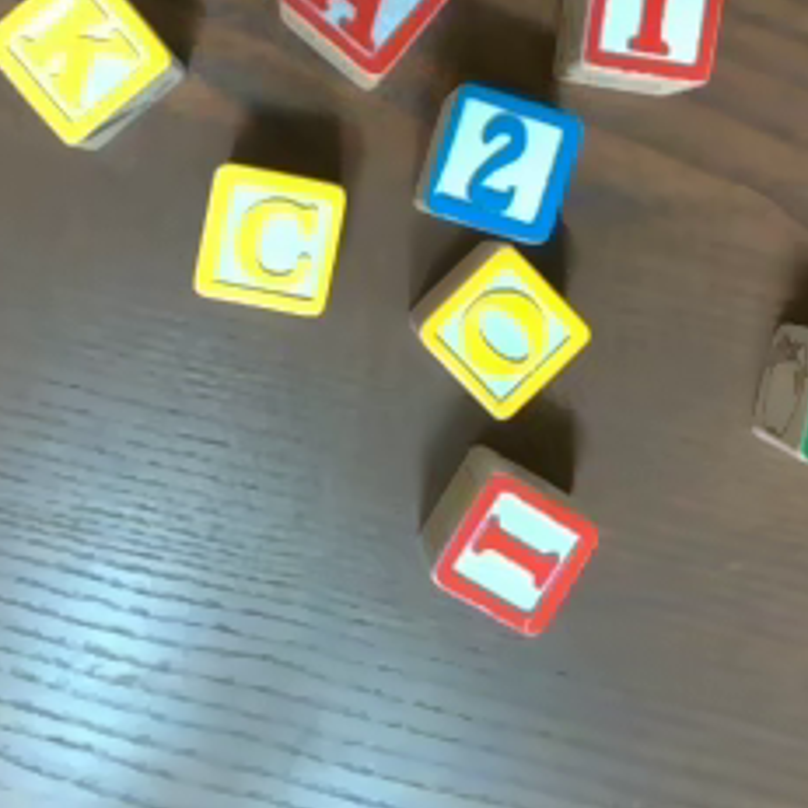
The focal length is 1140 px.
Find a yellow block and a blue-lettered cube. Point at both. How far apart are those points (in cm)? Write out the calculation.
Yellow block: at (278, 211), depth ≈ 25.1 cm
Blue-lettered cube: at (501, 152), depth ≈ 25.4 cm
Difference in the image plane ≈ 5.1 cm
Depth difference = 25.4 − 25.1 = 0.3 cm
Total distance = √(difference in the image plane² + depth difference²) = √(5.1² + 0.3²) = 5.1 cm
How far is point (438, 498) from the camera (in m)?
0.291
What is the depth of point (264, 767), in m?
0.296
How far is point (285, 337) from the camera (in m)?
0.285
